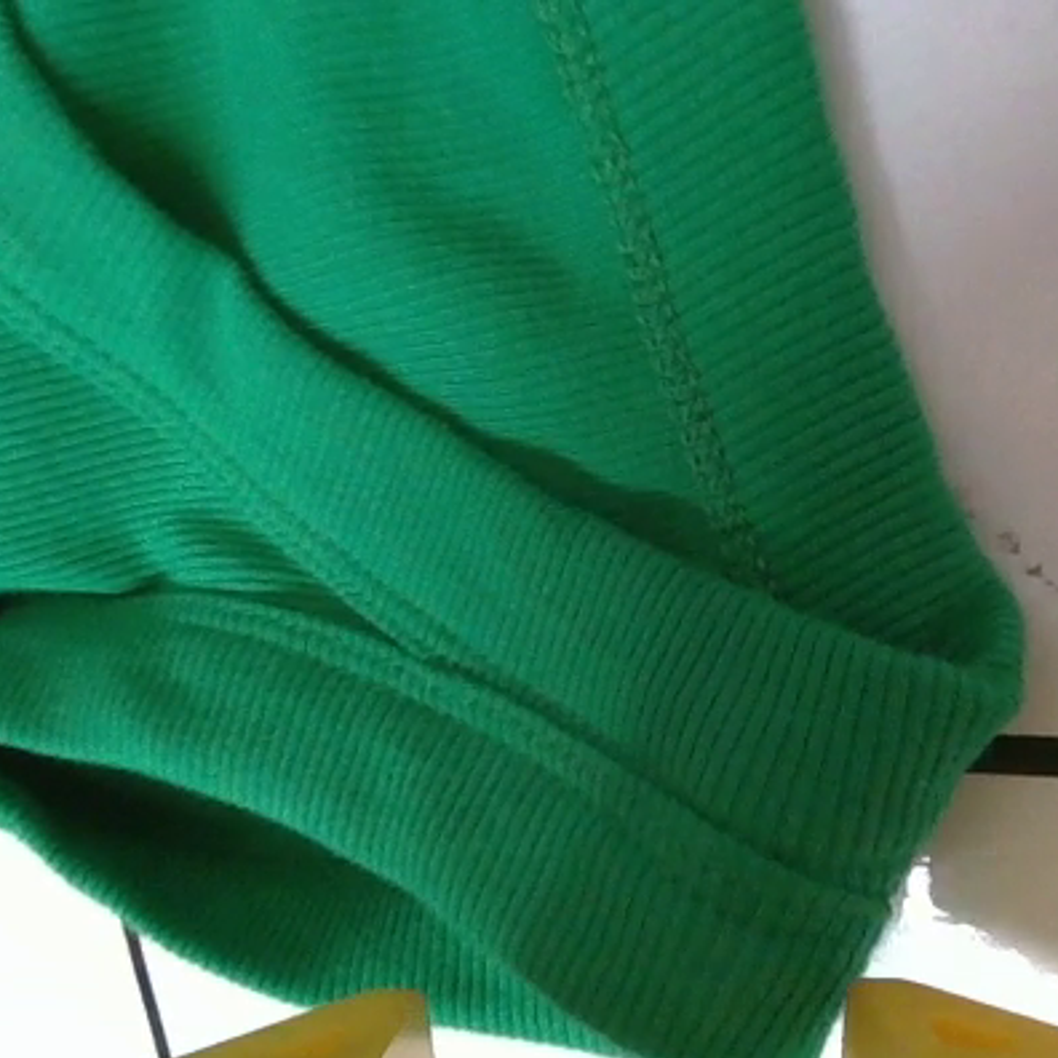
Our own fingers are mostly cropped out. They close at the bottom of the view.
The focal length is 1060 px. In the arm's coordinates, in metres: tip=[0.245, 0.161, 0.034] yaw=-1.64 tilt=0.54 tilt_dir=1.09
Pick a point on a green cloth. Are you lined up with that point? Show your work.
Green cloth: at (354, 492)
Spot straight below the gripper: (665, 1005)
Offset right in the image ~ -0.042 m
Offset up in the image ~ 0.045 m
Image right, in the arm's axes = (cos(yaw), sin(yaw)) = (cos(-1.64), sin(-1.64)) = (-0.069, -0.998)
Image up, in the arm's axes = (-sin(yaw), cos(yaw)) = (0.998, -0.069)
Move = offset right * image right + offset up * image up = -0.042 * (-0.069, -0.998) + 0.045 * (0.998, -0.069) = (0.048, 0.039) m
New position = tip + move = (0.245, 0.161) + (0.048, 0.039) = (0.293, 0.200) m
Length of the move = sqrt(0.048**2 + 0.039**2) = 0.062 m
Lined up (within 0.02 m)? 0.062 >= 0.02, so no
